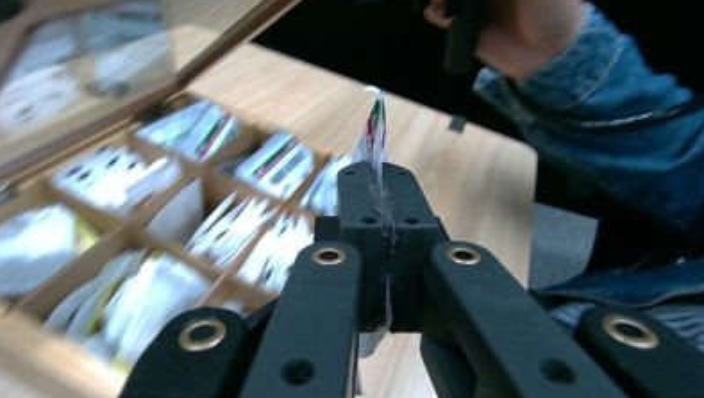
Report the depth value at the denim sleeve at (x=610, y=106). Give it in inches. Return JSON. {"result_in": 12.0}
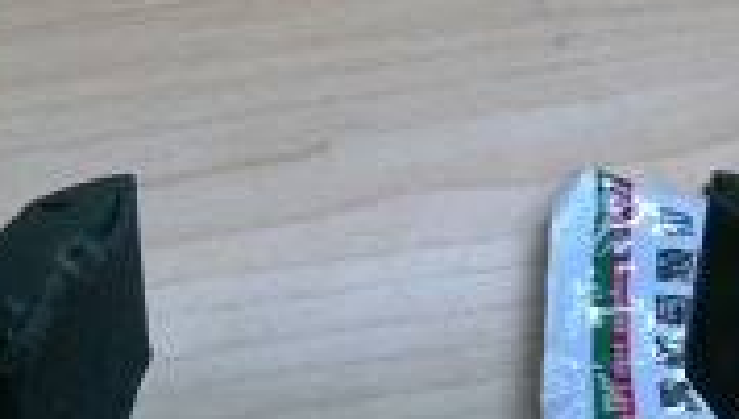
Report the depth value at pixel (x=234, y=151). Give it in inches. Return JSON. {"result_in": 7.4}
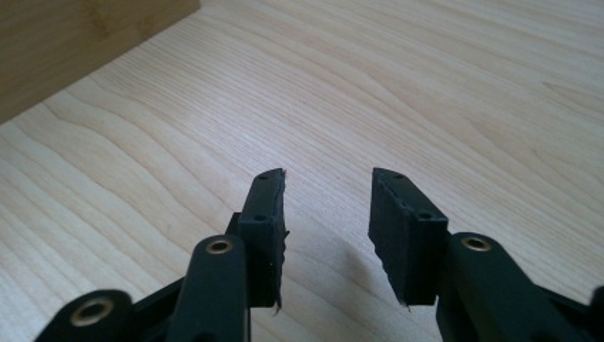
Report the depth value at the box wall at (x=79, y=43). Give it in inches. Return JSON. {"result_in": 6.6}
